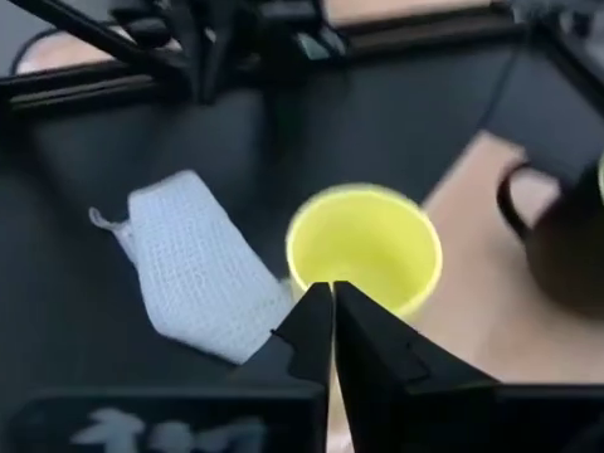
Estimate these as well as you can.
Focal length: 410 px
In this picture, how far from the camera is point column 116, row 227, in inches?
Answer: roughly 15.4 in
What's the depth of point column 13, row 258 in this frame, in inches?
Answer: roughly 14.9 in
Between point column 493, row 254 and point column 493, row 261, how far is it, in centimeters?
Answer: roughly 0.6 cm
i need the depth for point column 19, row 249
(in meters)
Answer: roughly 0.383 m
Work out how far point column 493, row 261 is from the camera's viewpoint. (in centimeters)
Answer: roughly 32.8 cm
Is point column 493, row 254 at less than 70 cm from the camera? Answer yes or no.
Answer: yes
